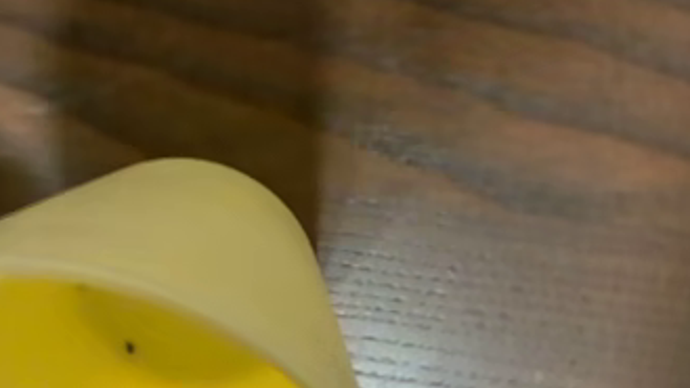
[request] How far off is point x=563, y=116 from whoever took this picture?
[reply] roughly 5.8 inches
[request] Camera-to-point x=506, y=84 range?
[reply] roughly 5.7 inches
[request] More than 10 inches between the camera and point x=537, y=93?
[reply] no
[request] How far from the camera would you say point x=405, y=55 is?
[reply] roughly 5.6 inches
[request] Tell me the distance between the camera and point x=594, y=355.
[reply] roughly 6.4 inches
[request] Depth reading at point x=386, y=97?
[reply] roughly 5.7 inches
[request] What's the distance from my viewpoint to point x=279, y=173?
[reply] roughly 5.8 inches
